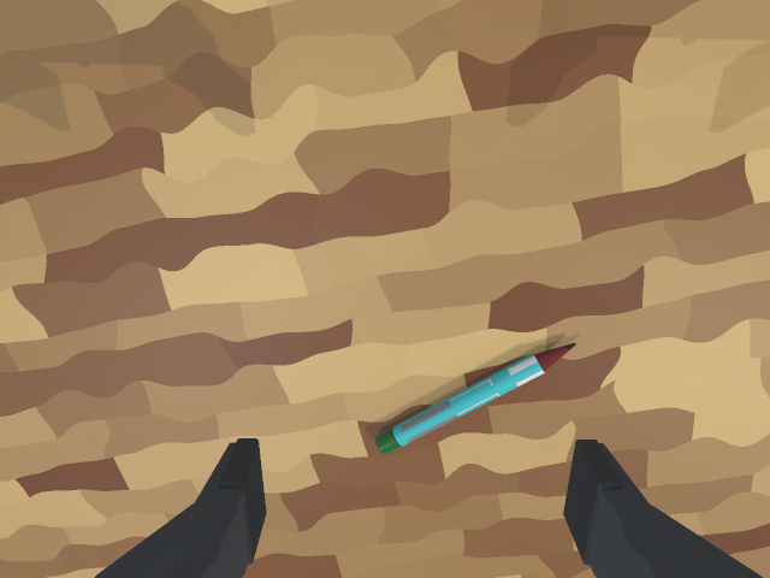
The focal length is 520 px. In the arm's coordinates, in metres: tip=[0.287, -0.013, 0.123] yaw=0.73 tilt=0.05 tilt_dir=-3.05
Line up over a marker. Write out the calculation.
Marker: at (469, 399)
Where the gripper would land: (412, 273)
Error right in the picture ~ 0.034 m
Error up in the picture ~ -0.070 m
Picture right, in the arm's axes = (cos(yaw), sin(yaw)) = (cos(0.73), sin(0.73)) = (0.745, 0.667)
Picture up, in the arm's axes = (-sin(yaw), cos(yaw)) = (-0.667, 0.745)
Move = error right * picture right + error up * picture up = 0.034 * (0.745, 0.667) + (-0.070) * (-0.667, 0.745) = (0.072, -0.029) m
Target = tip + move = (0.287, -0.013) + (0.072, -0.029) = (0.359, -0.042) m
Length of the move = sqrt(0.072**2 + (-0.029)**2) = 0.078 m
Lined up already (within 0.02 m)? 0.078 >= 0.02, so no
